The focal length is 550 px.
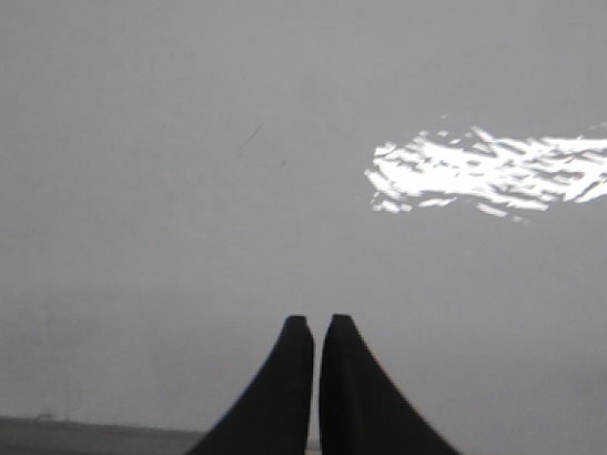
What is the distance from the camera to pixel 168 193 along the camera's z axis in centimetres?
24.0

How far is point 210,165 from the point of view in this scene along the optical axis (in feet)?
0.80

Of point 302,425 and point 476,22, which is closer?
point 302,425

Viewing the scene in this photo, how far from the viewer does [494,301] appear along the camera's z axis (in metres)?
0.22

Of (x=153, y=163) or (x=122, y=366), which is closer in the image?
(x=122, y=366)

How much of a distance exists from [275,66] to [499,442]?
0.602 feet

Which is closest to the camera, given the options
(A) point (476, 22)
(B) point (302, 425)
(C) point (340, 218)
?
(B) point (302, 425)

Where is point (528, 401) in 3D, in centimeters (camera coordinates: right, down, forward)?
(8.3, 6.4, 20.5)

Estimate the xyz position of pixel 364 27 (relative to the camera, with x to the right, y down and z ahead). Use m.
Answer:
(0.029, -0.097, 0.260)

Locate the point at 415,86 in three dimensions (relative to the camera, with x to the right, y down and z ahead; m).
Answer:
(0.052, -0.065, 0.249)

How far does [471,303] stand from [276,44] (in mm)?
148

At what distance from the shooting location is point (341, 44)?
0.845 feet

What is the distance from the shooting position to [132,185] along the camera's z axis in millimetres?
243

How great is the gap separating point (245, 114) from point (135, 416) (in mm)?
133

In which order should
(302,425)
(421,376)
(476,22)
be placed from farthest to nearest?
(476,22), (421,376), (302,425)

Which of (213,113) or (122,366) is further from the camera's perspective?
(213,113)

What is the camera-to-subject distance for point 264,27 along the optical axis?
263 mm

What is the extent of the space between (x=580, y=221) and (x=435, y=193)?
0.196 feet

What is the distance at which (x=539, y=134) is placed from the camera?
9.34 inches

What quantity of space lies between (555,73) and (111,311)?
0.721 ft

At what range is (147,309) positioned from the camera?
0.23 metres

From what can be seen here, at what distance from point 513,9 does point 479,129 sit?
0.223 ft

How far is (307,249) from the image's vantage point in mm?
229
